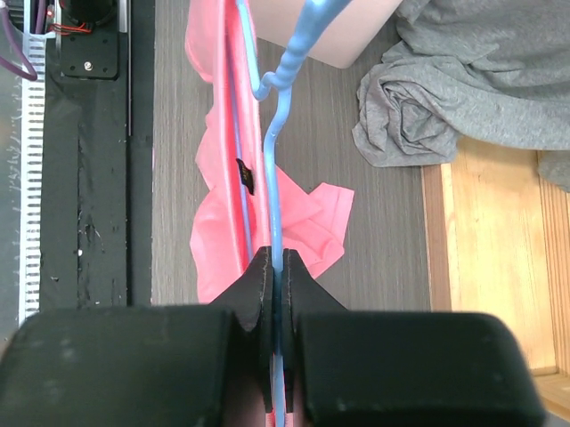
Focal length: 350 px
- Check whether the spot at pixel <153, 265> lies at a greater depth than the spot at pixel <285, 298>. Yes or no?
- yes
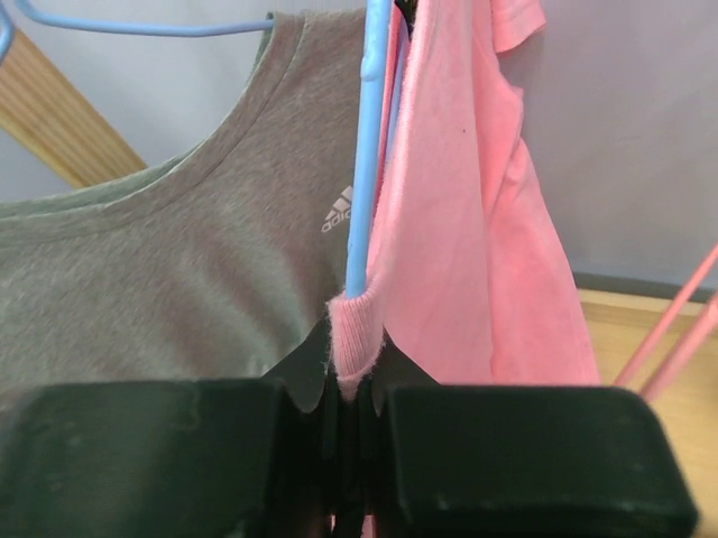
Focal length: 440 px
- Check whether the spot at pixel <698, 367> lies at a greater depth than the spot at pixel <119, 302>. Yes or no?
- yes
